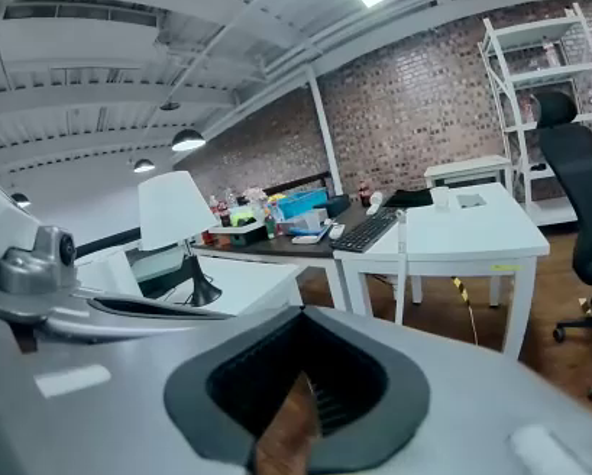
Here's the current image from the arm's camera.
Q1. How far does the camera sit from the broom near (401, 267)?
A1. Maybe 55.6 cm.

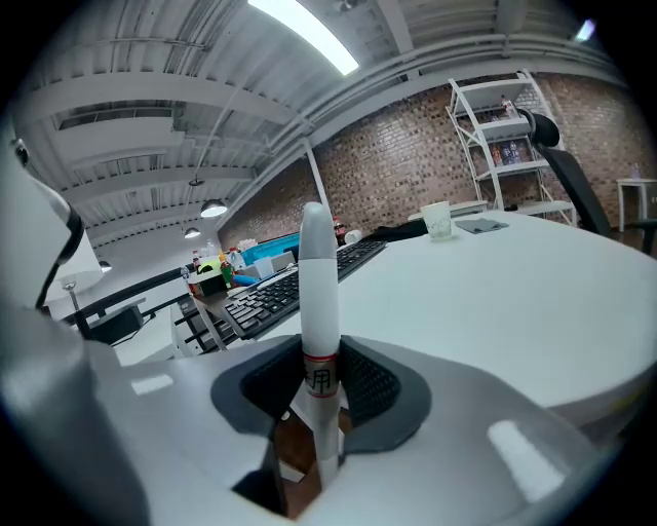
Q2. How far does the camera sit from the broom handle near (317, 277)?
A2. Maybe 8.3 cm.

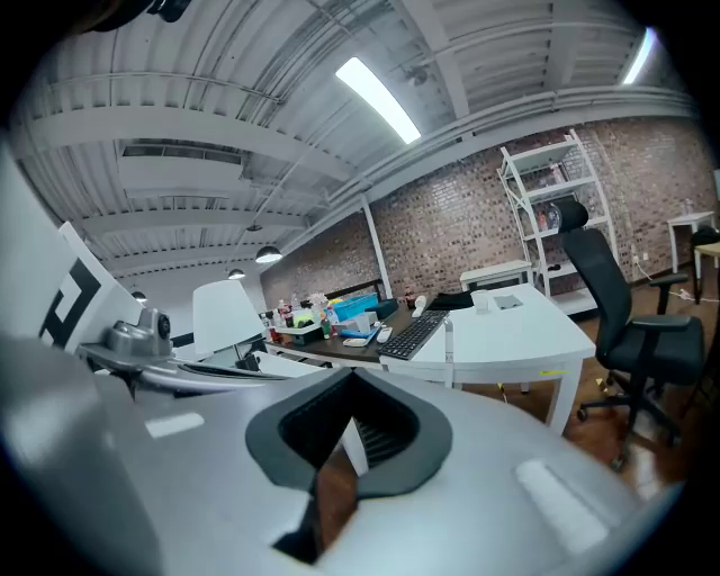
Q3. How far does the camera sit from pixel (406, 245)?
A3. Maybe 265.8 cm.

